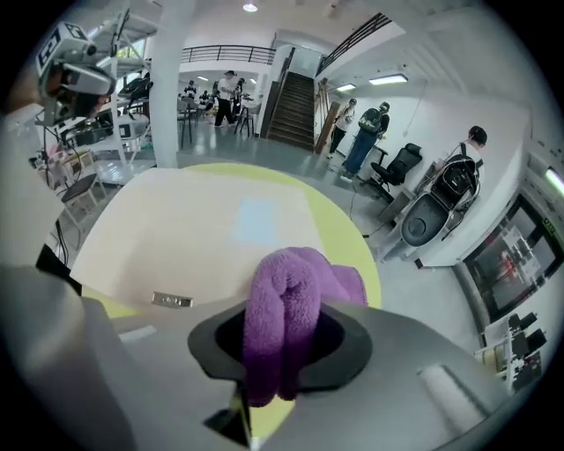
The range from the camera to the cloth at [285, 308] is 7.2 centimeters.
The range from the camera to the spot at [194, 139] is 177.9 centimeters.
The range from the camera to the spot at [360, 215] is 185.1 centimeters.
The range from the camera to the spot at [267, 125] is 248.3 centimeters.
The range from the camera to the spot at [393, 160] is 182.3 centimeters.
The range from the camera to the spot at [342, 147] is 371.3 centimeters.
